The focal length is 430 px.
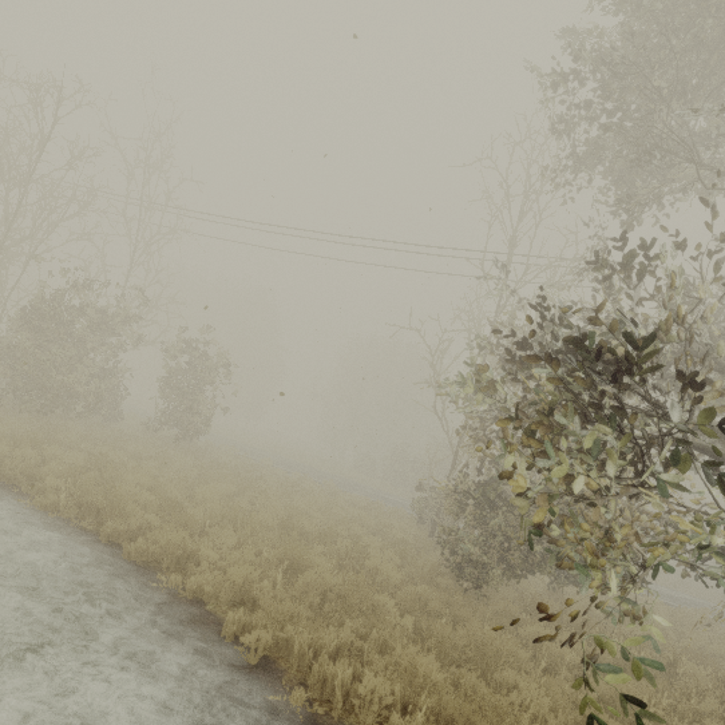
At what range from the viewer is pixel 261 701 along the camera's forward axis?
14.7 ft

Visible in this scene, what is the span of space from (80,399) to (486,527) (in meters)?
15.1

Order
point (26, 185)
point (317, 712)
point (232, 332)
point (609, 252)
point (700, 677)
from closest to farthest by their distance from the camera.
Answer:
point (317, 712)
point (609, 252)
point (700, 677)
point (26, 185)
point (232, 332)

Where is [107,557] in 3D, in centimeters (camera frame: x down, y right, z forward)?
(312, -406, 683)

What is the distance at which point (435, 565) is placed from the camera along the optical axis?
32.2 ft

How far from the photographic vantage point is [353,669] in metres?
5.14

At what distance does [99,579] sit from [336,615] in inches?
137

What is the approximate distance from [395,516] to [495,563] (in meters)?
9.37

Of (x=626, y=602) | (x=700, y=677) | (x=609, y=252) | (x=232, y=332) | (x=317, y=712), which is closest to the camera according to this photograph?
(x=317, y=712)

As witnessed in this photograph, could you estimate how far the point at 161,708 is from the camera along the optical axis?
4070mm

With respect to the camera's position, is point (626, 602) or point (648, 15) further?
point (648, 15)

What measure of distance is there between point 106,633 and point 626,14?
47.6 feet

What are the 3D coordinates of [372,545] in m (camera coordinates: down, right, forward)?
(4.63, 0.26, 10.64)

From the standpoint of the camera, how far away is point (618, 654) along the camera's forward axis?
7.97 meters

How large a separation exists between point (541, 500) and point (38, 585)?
20.7 ft

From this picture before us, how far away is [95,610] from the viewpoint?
535 centimetres

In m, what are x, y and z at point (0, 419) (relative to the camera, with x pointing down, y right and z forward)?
(1.70, -10.54, 12.69)

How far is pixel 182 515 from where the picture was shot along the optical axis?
26.9 feet

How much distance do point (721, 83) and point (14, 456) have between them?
54.3 feet

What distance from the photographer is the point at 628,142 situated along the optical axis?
8.76m

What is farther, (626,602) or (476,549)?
(476,549)

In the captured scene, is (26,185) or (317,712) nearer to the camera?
(317,712)
